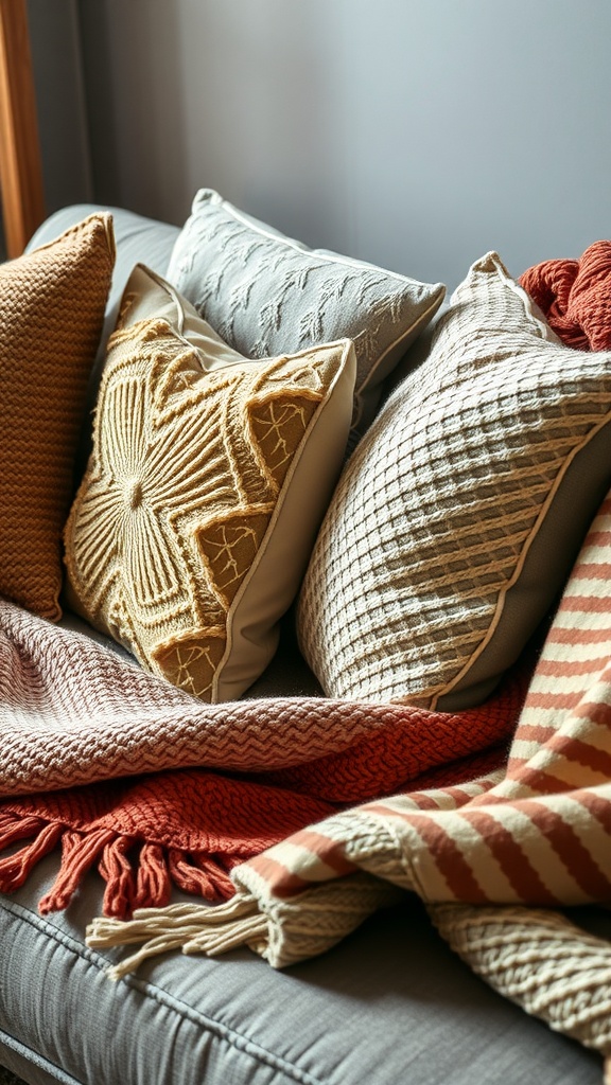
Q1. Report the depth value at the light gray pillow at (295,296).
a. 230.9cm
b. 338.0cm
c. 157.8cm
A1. a. 230.9cm

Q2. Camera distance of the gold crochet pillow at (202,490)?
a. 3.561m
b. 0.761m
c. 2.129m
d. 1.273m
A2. c. 2.129m

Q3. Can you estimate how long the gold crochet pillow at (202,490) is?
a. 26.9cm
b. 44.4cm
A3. b. 44.4cm

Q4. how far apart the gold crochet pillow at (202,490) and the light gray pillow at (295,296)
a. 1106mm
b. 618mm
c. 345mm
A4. c. 345mm

